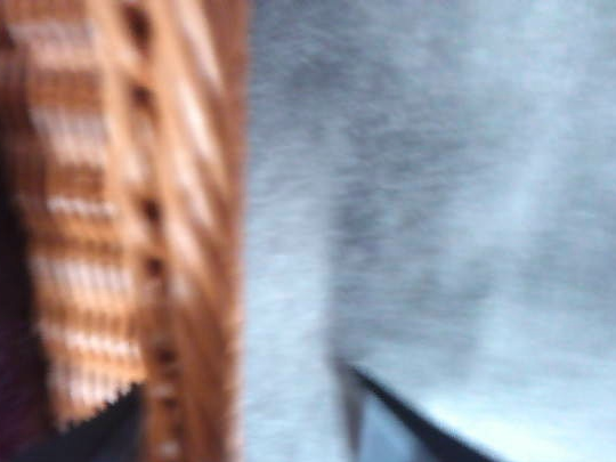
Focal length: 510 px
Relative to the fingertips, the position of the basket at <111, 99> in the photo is higher.
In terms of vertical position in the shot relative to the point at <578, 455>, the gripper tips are further up.
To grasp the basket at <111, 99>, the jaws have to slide left.
